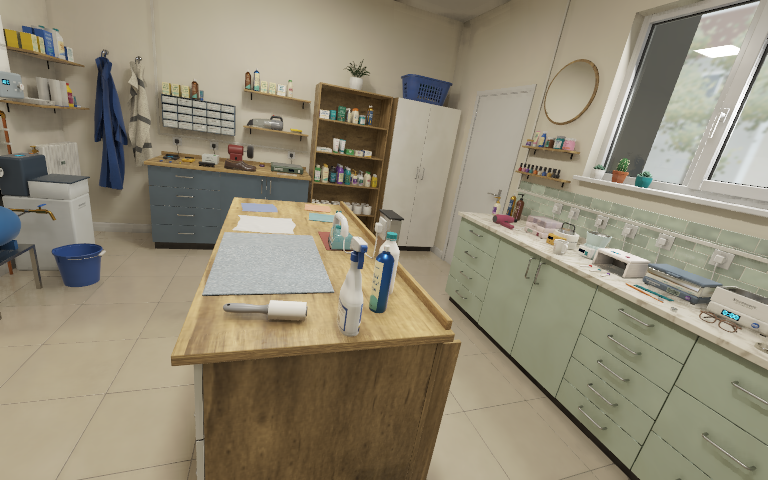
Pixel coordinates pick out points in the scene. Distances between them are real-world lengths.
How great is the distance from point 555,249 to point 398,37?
316.7 centimetres

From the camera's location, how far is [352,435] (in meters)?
1.016

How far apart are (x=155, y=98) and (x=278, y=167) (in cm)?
136.2

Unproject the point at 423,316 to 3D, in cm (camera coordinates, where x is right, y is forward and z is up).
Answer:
(12.8, 105.6, -24.8)

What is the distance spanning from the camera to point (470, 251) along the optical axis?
9.098 feet

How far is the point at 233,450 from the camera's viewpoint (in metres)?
0.889

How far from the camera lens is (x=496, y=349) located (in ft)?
8.196

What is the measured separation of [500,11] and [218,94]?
10.091 feet

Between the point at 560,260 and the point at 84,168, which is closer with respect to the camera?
the point at 560,260

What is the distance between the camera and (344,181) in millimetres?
3944

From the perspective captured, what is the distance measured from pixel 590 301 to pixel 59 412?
8.699ft

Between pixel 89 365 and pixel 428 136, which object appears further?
pixel 428 136

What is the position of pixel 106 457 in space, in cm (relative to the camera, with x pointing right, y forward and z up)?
(-114.0, 133.8, -89.3)

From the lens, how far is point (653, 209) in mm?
1995

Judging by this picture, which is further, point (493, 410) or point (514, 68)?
point (514, 68)

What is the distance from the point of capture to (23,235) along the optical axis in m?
2.468

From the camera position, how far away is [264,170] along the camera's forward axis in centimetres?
348.6

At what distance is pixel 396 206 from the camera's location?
406.2cm

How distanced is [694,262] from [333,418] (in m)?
2.078

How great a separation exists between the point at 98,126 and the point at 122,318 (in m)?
2.087

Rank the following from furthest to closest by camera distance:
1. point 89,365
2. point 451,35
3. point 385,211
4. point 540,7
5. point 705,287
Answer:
point 451,35 → point 540,7 → point 89,365 → point 705,287 → point 385,211

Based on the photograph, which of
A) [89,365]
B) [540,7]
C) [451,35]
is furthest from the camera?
[451,35]

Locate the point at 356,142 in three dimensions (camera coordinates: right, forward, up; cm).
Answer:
(-34.3, 406.3, 121.6)
